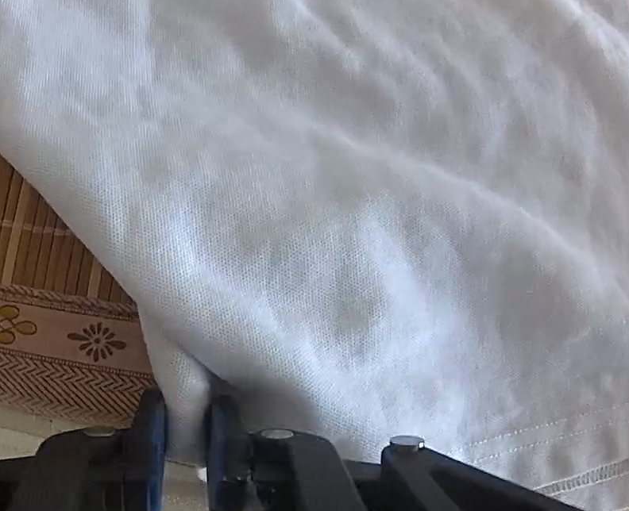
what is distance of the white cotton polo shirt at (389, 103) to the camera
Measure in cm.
~15.9 cm
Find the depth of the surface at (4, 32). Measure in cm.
~13.1 cm
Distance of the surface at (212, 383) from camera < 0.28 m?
yes
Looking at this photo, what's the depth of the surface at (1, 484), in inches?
~3.0 in
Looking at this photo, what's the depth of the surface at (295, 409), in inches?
~5.3 in
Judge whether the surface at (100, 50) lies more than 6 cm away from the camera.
yes
